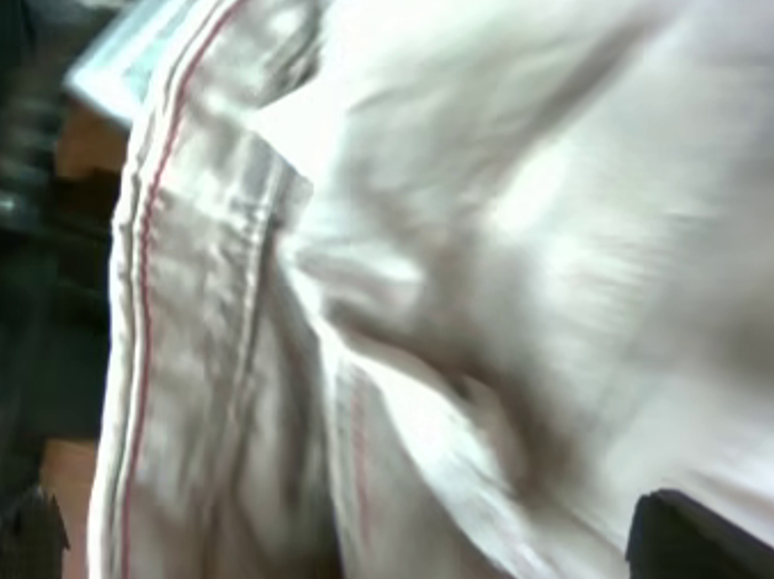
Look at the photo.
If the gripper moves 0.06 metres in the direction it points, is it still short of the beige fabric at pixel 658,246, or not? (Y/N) Y
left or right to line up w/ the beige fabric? right
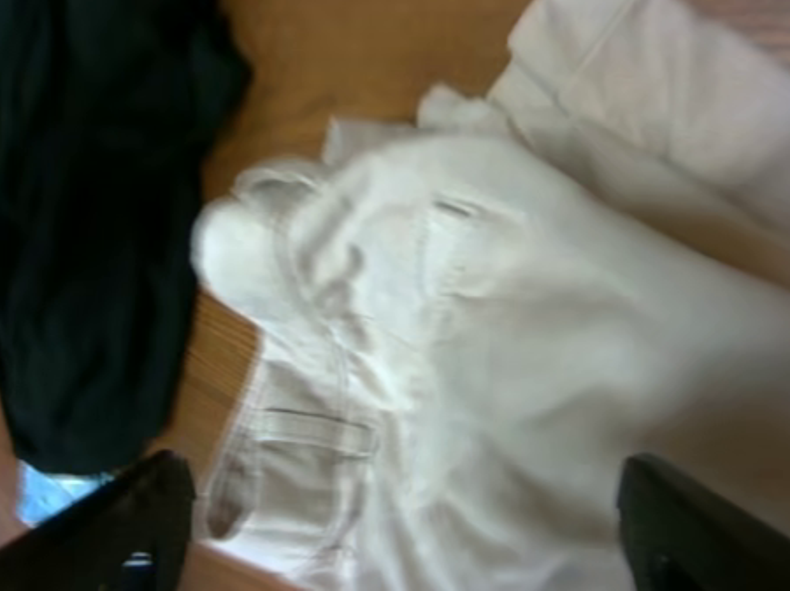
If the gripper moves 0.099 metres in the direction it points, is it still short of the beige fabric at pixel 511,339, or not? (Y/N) N
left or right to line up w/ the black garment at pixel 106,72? left
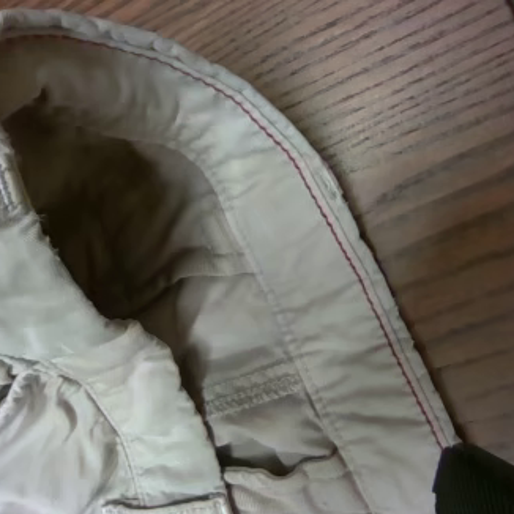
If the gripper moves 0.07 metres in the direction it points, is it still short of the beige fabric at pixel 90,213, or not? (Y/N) Y
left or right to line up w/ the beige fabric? left
